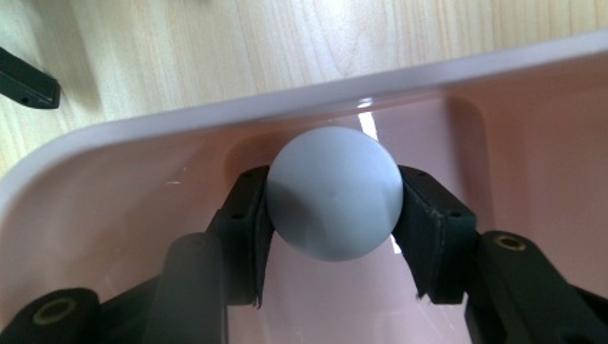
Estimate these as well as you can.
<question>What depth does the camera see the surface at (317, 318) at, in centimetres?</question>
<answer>18.4 cm or so.</answer>
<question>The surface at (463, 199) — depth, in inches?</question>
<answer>I'd say 6.8 in.</answer>
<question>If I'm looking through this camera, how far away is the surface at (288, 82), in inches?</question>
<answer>That's 6.4 in.</answer>
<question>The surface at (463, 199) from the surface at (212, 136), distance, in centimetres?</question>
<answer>Around 14.2 cm.</answer>
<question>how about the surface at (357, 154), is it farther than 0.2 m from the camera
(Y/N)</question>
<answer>N.</answer>
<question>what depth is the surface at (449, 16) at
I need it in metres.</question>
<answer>About 0.158 m.</answer>
